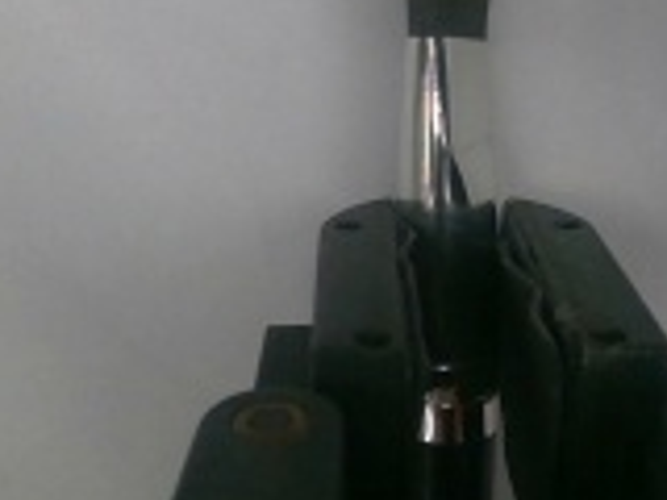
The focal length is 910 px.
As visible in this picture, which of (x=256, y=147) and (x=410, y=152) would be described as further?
(x=256, y=147)

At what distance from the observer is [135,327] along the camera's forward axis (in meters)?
0.12

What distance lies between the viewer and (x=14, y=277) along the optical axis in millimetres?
119

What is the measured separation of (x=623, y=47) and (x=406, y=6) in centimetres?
2.7

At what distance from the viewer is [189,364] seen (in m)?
0.12

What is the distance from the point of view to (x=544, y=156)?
11.2 centimetres

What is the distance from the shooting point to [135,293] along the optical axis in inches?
4.64

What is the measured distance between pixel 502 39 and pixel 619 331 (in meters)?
0.05

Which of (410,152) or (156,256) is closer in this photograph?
(410,152)

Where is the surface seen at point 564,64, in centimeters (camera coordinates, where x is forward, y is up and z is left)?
(11.0, 2.3, -2.9)

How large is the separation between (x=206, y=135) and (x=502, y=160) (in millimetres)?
37

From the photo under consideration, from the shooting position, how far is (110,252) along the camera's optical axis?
117 mm

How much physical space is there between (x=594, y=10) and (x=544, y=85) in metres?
0.01

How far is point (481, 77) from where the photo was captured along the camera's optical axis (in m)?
0.10

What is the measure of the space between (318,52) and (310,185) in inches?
0.66

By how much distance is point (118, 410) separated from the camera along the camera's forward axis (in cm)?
12.1

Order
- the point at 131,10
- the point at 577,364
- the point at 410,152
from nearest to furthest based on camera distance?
the point at 577,364, the point at 410,152, the point at 131,10

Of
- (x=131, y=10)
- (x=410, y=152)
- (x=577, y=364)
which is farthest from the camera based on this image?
(x=131, y=10)

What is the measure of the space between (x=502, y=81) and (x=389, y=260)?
38 millimetres

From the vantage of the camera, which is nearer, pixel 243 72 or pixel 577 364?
pixel 577 364

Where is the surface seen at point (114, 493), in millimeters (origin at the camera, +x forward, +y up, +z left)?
(123, -32, 29)

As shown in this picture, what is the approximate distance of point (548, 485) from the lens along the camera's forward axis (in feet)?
0.24

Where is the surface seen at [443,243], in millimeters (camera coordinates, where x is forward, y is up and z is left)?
(89, 1, -11)
